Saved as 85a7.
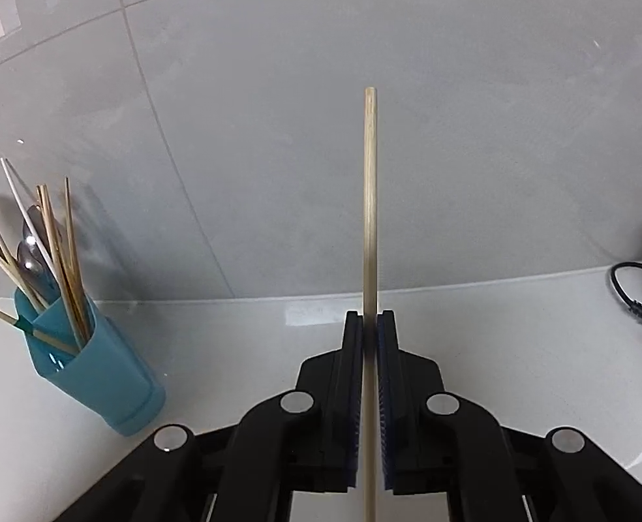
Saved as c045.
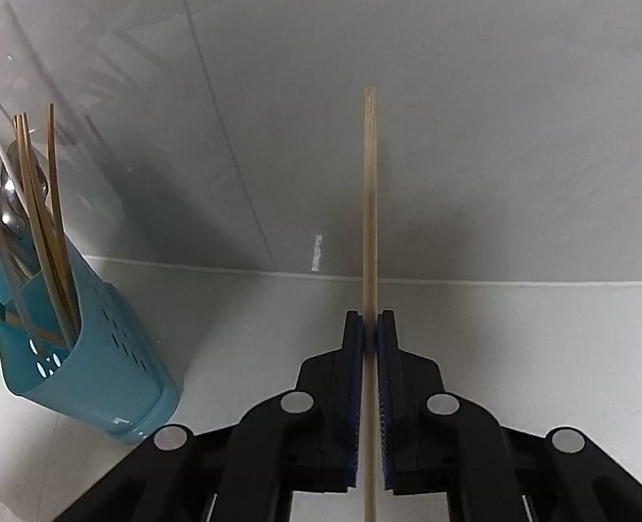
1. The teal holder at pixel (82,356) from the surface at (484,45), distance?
27.7 cm
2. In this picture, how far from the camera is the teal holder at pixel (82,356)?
20.6 cm
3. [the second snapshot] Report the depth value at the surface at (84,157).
27.4 cm
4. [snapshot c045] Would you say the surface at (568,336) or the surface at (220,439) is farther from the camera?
the surface at (568,336)
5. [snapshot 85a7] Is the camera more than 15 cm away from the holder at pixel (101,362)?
yes
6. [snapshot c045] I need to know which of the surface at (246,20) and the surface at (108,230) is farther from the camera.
the surface at (108,230)
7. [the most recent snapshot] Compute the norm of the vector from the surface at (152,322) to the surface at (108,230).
10.0 cm
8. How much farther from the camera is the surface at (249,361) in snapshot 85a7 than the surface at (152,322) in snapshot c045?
6.2 cm
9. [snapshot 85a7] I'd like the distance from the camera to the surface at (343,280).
44.2 cm
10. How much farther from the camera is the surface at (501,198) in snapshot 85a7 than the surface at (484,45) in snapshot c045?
18.3 cm
